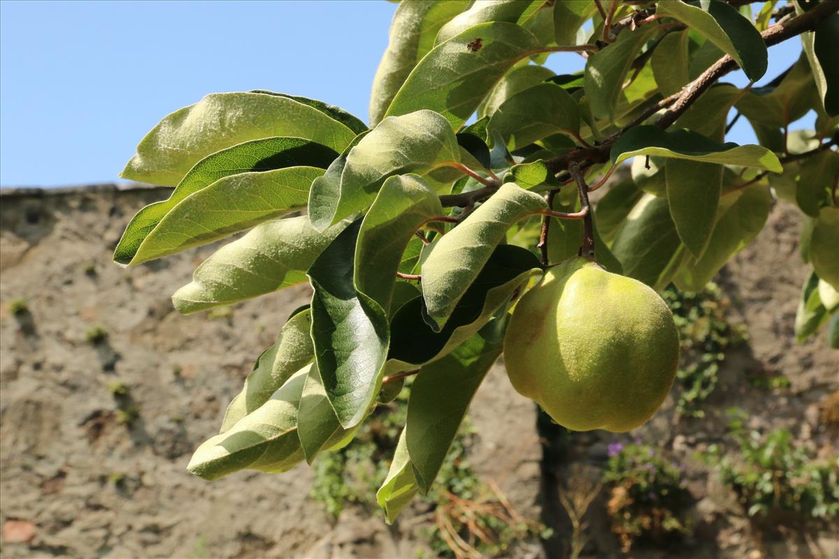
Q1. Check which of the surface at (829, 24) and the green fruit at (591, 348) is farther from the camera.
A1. I think the surface at (829, 24).

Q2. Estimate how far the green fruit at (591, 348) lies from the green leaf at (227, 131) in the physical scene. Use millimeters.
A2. My estimate is 202 millimeters.

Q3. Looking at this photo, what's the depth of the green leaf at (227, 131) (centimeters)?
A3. Looks like 60.6 centimeters.

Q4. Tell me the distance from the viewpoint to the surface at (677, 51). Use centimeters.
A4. About 78.2 centimeters from the camera.

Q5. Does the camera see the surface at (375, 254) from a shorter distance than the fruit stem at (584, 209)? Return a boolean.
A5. true

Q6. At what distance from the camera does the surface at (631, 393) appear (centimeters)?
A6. Maybe 56.0 centimeters.

